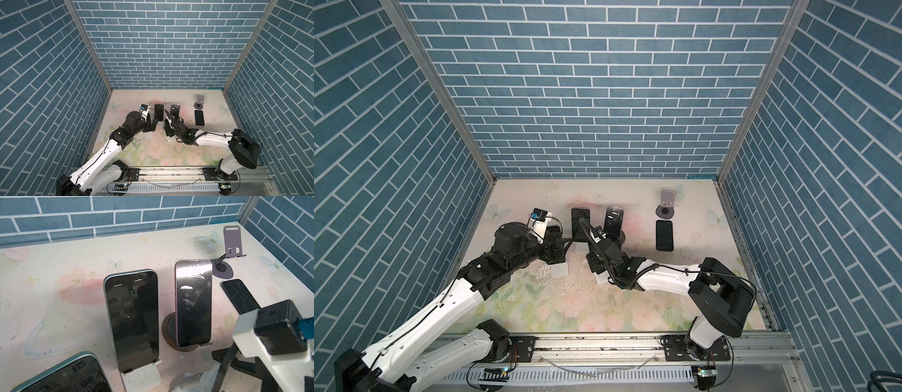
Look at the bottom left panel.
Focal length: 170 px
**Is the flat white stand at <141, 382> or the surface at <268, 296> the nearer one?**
flat white stand at <141, 382>

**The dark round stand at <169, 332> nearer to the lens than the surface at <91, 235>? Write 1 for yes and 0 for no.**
1

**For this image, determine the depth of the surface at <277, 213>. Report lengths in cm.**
67.6

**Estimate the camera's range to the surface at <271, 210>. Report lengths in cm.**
69.3

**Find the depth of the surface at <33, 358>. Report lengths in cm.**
28.5

